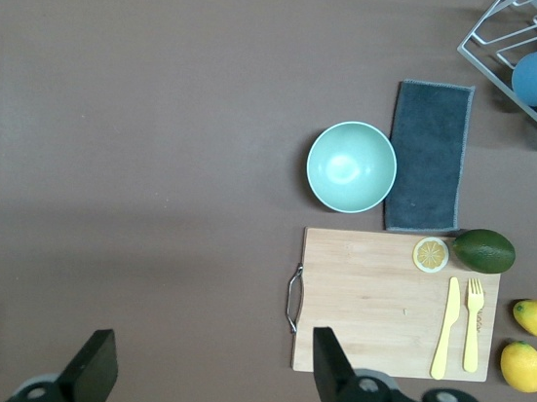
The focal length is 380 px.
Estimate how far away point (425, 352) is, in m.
0.619
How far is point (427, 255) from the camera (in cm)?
60.4
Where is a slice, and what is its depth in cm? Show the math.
Location: (431, 254)
Edge pixels: (418, 242), (443, 267)
Size in the image = √((443 - 418)² + (267 - 242)²) = 35 px
Real size ≈ 5.9 cm
Depth = focal length · real size / size in the image = 380 · 5.9 / 35 = 64.1 cm
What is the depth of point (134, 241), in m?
0.596
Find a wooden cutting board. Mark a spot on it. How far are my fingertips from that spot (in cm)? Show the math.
Where the fingertips would meet: pixel (215, 337), depth ≈ 16.4 cm
Wooden cutting board: pixel (366, 291), depth ≈ 60.7 cm
Ahead = object depth - fingertip depth = 60.7 - 16.4 = 44.3 cm
Right of the fingertips ≈ 21.6 cm
Down from the fingertips ≈ 8.8 cm
Distance = √(ahead² + right² + down²) = √(44.3² + 21.6² + 8.8²) = 50.1 cm
